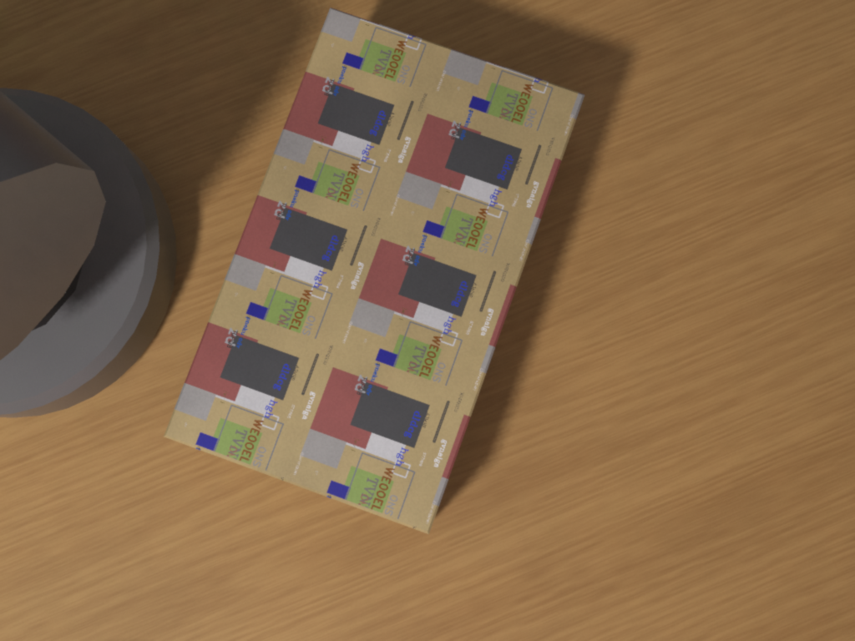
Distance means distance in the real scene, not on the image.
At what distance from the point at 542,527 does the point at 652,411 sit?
2.61 inches

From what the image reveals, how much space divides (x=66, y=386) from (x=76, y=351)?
0.046 feet

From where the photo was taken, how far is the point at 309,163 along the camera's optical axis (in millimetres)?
383

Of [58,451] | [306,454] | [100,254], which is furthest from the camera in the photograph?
[58,451]

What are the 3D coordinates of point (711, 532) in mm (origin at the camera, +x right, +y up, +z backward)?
(116, -87, -421)

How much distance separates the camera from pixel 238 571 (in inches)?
16.58

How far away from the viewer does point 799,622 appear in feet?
1.366

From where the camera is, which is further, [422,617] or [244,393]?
[422,617]

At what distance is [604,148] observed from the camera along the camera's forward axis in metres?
0.441

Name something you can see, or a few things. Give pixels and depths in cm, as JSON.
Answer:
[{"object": "box", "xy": [376, 270], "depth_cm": 37.8}]

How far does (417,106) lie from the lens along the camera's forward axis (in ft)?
1.263

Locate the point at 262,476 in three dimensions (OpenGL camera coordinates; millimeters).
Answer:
(-68, -64, -426)

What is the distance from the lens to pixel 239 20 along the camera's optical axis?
44.9 cm

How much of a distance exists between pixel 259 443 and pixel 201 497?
70 millimetres

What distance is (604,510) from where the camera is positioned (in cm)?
42.2

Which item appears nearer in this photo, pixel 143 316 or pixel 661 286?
pixel 143 316

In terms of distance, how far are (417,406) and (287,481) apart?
0.053m

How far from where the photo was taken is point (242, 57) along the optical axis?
44.7 centimetres
